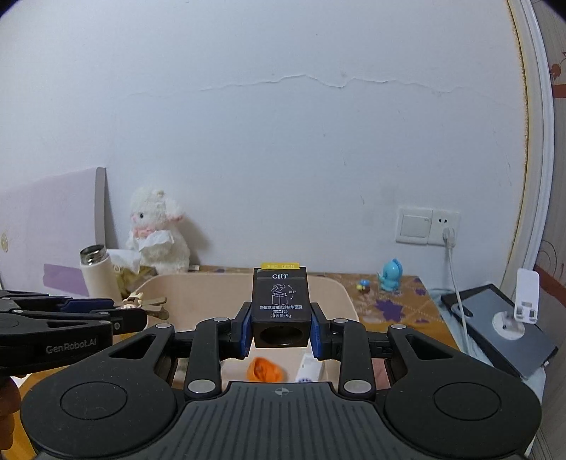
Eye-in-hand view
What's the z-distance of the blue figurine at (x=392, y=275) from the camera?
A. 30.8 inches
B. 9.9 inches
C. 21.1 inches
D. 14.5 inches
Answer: C
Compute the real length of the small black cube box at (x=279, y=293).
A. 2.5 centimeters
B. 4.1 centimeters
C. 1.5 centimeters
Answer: B
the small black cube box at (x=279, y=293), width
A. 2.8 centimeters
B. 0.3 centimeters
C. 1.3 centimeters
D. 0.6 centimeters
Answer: A
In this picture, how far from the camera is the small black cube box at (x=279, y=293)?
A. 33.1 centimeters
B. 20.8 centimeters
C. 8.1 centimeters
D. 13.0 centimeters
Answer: D
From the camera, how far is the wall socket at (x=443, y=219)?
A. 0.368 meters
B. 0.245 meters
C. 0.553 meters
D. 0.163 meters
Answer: C
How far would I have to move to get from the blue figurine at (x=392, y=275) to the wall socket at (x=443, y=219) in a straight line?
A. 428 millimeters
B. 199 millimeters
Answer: B
